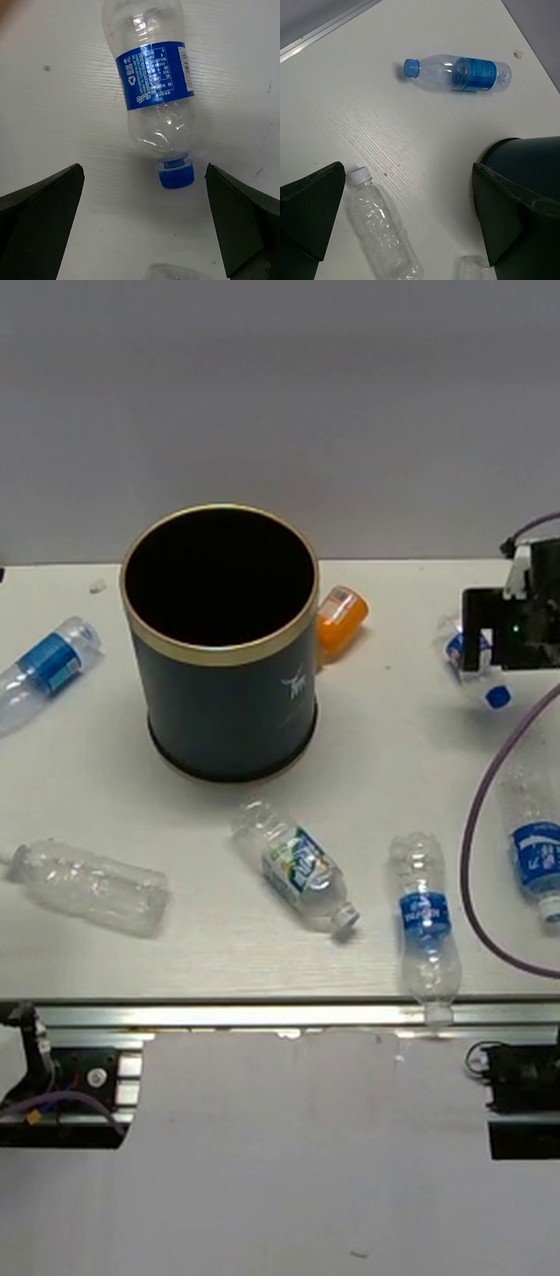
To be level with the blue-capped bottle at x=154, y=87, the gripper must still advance 5.6 cm.
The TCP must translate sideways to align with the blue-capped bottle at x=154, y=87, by 0.6 cm right.
